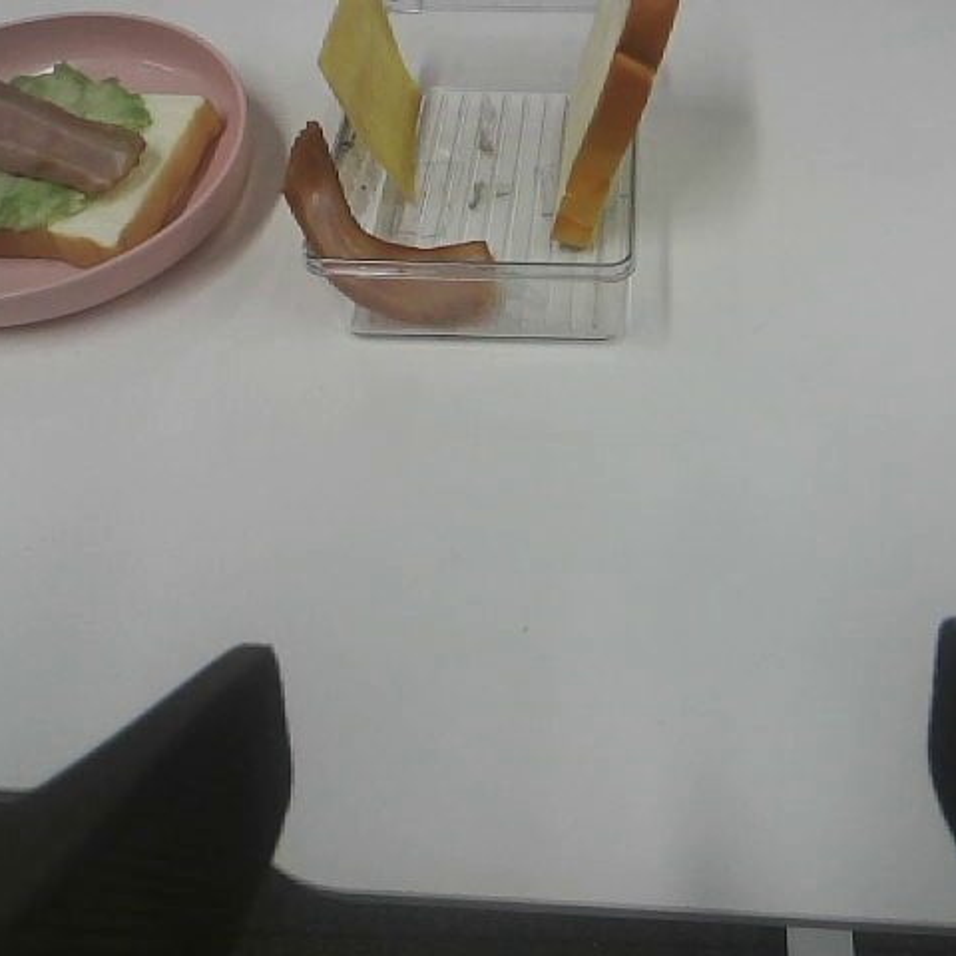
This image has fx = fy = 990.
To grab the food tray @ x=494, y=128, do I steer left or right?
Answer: left
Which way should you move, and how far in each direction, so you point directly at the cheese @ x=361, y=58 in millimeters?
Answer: left by 97 mm and up by 72 mm
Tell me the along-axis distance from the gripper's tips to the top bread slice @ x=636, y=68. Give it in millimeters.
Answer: ~306 mm
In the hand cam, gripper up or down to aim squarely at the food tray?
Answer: up
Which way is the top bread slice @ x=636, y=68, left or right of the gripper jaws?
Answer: right
